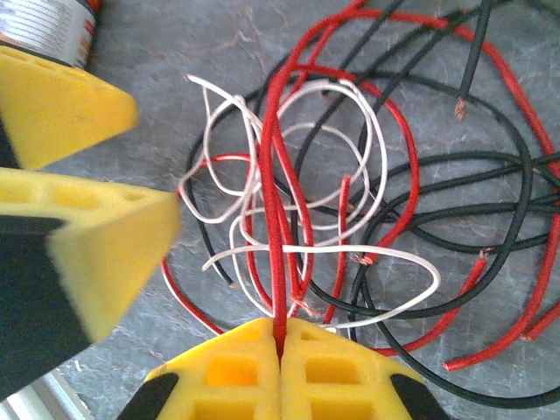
point-to-point distance the point at x=341, y=284–the point at x=394, y=120 (millimetres)	79
real distance the point at x=196, y=195 to the point at x=503, y=277 (millimetres)	154
depth at the point at x=323, y=187 (millimetres)	167
